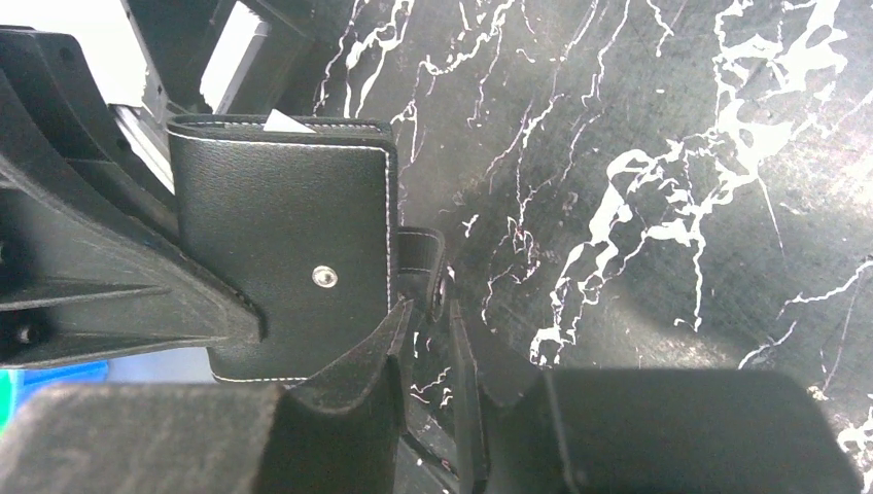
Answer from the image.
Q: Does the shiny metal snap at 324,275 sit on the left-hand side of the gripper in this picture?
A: Yes
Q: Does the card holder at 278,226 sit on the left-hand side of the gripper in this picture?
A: Yes
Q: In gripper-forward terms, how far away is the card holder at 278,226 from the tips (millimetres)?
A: 21 millimetres
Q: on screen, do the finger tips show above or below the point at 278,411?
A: Above
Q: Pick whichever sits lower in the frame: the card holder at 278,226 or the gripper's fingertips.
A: The gripper's fingertips
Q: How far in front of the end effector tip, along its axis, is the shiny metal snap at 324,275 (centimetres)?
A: 1.4 centimetres
